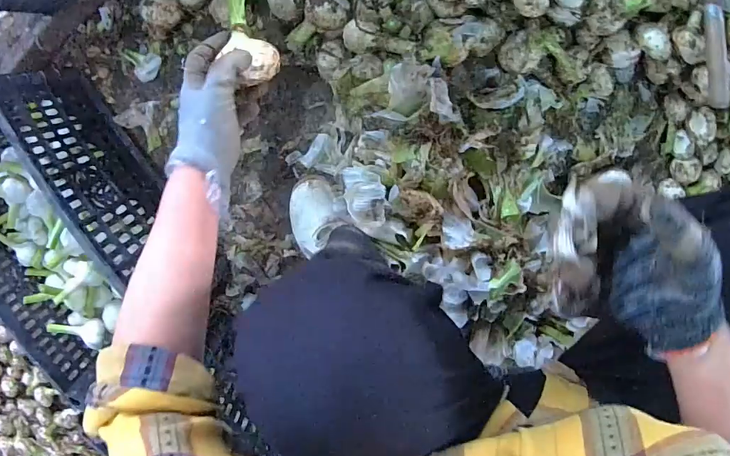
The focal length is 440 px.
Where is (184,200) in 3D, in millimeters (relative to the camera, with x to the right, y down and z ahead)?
(-143, -21, 327)

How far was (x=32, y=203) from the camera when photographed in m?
0.547

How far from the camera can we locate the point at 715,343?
22.6 centimetres

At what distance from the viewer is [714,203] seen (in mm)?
258

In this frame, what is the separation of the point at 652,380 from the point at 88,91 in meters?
0.845

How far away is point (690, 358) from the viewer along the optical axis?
23.7 centimetres

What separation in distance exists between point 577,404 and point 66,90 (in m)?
0.790

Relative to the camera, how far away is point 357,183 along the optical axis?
546mm

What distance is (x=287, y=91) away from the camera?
1.945 feet

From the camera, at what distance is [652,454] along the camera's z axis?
19.1cm

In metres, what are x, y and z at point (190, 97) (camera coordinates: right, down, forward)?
(-0.151, -0.112, 0.347)

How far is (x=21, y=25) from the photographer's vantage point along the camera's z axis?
1.590 feet

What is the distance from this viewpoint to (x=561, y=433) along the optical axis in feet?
0.812

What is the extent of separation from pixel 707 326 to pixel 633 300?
2.42 inches

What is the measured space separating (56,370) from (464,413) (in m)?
0.624

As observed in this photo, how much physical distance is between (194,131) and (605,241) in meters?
0.322

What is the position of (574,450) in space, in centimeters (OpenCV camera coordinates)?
(13.1, 14.1, 22.7)
